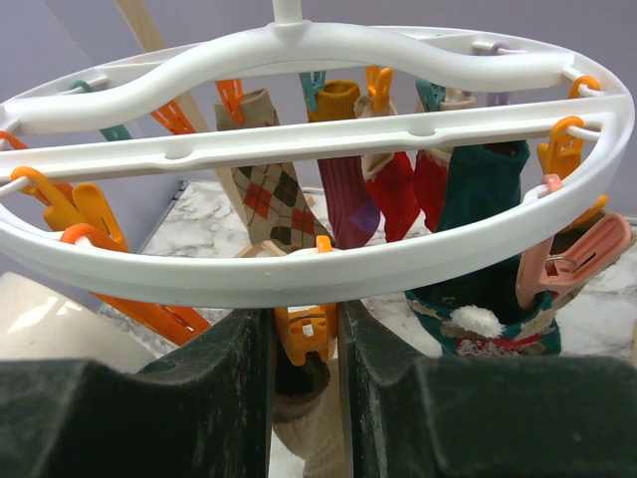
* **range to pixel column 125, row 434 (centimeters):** 4.1
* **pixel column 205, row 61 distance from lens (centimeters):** 20.4
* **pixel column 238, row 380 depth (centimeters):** 7.7
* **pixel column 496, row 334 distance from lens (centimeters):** 16.4
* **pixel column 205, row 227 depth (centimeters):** 83.4
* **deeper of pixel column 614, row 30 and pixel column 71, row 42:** pixel column 71, row 42
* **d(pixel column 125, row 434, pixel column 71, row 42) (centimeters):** 88.1
